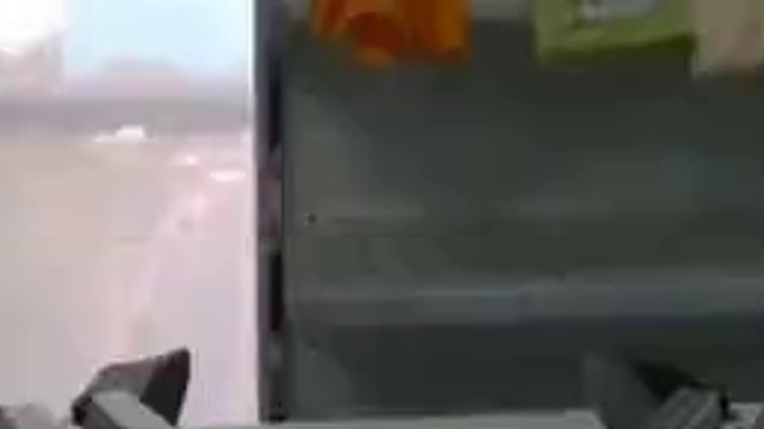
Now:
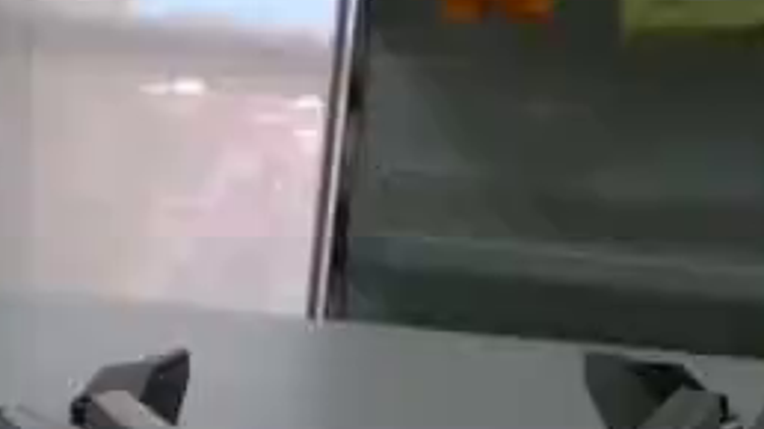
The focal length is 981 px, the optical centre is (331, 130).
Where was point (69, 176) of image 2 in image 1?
out of view
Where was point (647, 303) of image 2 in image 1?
[600, 321]
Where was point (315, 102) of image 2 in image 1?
[243, 155]
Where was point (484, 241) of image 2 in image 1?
[427, 287]
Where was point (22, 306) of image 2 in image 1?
out of view
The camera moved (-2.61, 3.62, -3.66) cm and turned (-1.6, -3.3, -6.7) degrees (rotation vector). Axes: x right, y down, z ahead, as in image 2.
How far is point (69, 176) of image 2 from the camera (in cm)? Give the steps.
Same point in image 1: out of view, so can't triangulate
Estimated depth ~ 181.6 cm
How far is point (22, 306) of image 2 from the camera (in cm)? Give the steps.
Same point in image 1: out of view, so can't triangulate
Estimated depth ~ 61.9 cm
